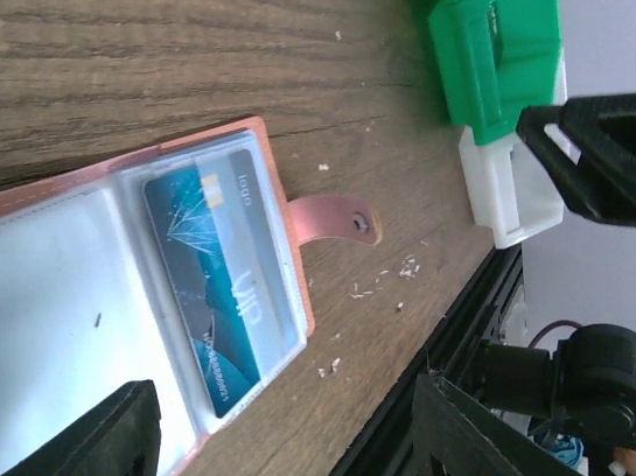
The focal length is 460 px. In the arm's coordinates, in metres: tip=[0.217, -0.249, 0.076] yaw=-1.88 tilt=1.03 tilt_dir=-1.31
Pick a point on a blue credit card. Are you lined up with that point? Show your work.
Blue credit card: at (207, 211)
Where the gripper would land if lowered vertically: (124, 369)
Error right in the image ~ 0.033 m
Error up in the image ~ 0.047 m
Image right, in the arm's axes = (cos(yaw), sin(yaw)) = (cos(-1.88), sin(-1.88)) = (-0.304, -0.953)
Image up, in the arm's axes = (-sin(yaw), cos(yaw)) = (0.953, -0.304)
Move = error right * image right + error up * image up = 0.033 * (-0.304, -0.953) + 0.047 * (0.953, -0.304) = (0.035, -0.046) m
Goal = tip + move = (0.217, -0.249) + (0.035, -0.046) = (0.252, -0.295) m
Length of the move = sqrt(0.035**2 + (-0.046)**2) = 0.058 m
Lined up (within 0.02 m)? 0.058 >= 0.02, so no
